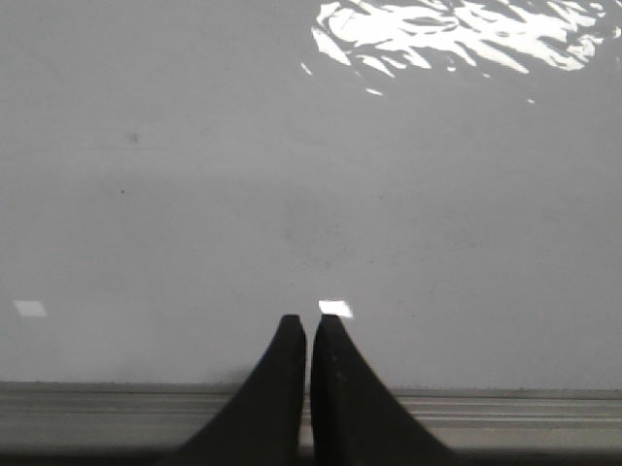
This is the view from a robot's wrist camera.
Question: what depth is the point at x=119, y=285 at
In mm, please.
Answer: 152mm

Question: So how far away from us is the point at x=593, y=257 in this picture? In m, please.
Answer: 0.156m

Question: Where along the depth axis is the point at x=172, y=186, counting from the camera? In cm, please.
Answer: 15.6cm

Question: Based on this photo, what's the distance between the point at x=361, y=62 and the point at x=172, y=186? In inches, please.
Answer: 2.9in

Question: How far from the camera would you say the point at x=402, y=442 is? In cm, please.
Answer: 6.6cm

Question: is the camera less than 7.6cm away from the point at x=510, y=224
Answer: no

